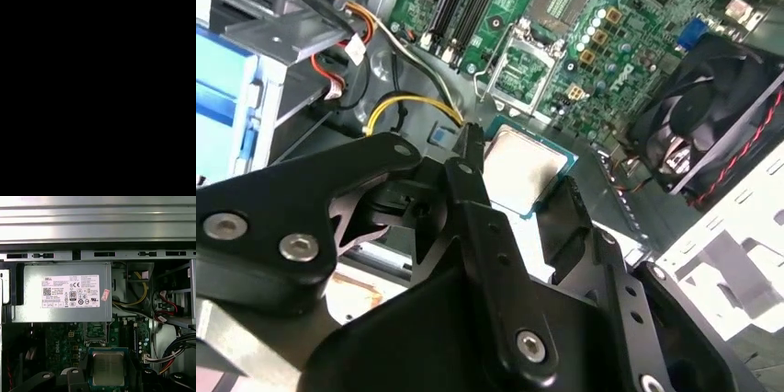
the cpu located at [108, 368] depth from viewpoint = 14.8cm
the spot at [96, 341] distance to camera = 34.5cm
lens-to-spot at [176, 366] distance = 36.4cm
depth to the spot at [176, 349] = 29.4cm
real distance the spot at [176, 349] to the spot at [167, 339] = 6.7cm
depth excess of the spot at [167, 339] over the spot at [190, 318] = 12.1cm
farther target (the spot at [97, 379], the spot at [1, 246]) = the spot at [1, 246]
